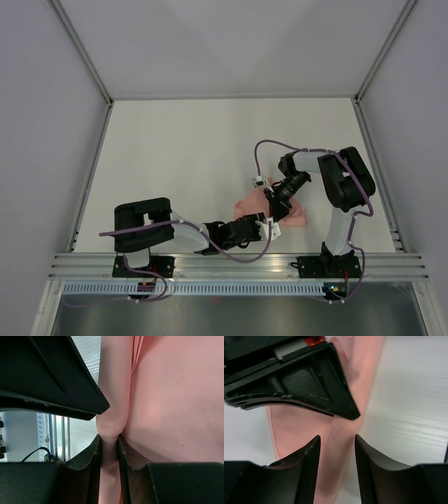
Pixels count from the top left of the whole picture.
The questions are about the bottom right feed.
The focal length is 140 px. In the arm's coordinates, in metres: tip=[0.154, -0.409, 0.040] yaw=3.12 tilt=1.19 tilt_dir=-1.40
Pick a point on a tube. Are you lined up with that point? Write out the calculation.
Tube: pixel (339, 451)
Where the gripper would land if lowered vertically: (343, 439)
Error right in the picture ~ -0.007 m
Error up in the picture ~ -0.013 m
Picture right, in the arm's axes = (cos(yaw), sin(yaw)) = (cos(3.12), sin(3.12)) = (-1.000, 0.022)
Picture up, in the arm's axes = (-sin(yaw), cos(yaw)) = (-0.022, -1.000)
Move = error right * picture right + error up * picture up = -0.007 * (-1.000, 0.022) + (-0.013) * (-0.022, -1.000) = (0.007, 0.013) m
New position = tip + move = (0.154, -0.409) + (0.007, 0.013) = (0.161, -0.396) m
Length of the move = sqrt(0.007**2 + 0.013**2) = 0.015 m
Lined up (within 0.02 m)? 0.015 < 0.02, so yes
